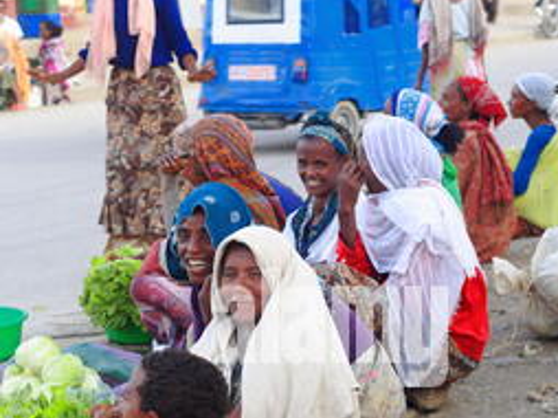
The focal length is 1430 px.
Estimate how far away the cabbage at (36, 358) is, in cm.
558.6
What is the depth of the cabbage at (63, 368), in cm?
529.3
